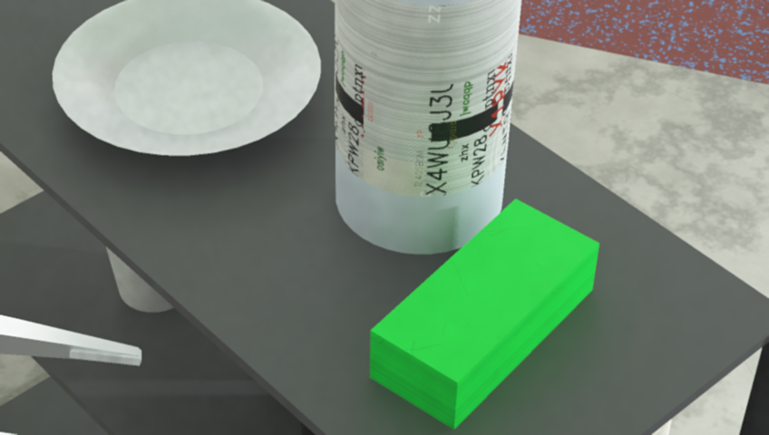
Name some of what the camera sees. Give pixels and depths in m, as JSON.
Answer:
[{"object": "plate", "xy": [186, 74], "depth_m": 0.928}]

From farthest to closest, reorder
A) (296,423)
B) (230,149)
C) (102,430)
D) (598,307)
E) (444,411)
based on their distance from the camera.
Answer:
(102,430) > (296,423) > (230,149) > (598,307) > (444,411)

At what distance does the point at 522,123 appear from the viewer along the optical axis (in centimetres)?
147.0

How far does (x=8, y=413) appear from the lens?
1208 mm

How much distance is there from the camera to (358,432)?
0.748 meters

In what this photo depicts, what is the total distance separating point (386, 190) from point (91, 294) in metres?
0.316

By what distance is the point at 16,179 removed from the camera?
1.403m

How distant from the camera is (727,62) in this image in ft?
8.263

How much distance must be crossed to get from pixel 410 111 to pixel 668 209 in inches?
26.22

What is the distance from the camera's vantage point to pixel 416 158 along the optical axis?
78.8 centimetres

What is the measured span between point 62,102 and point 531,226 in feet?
0.882

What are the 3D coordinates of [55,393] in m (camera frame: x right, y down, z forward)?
(-0.245, 0.132, 1.222)

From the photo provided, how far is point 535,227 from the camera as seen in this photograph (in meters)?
0.801

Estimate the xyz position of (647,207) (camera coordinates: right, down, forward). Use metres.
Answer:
(0.223, -0.009, 1.394)

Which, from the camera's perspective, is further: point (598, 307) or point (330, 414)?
point (598, 307)

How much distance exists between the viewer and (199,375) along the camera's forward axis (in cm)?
100.4

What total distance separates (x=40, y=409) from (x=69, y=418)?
0.95 inches

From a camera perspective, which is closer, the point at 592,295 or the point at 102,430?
the point at 592,295
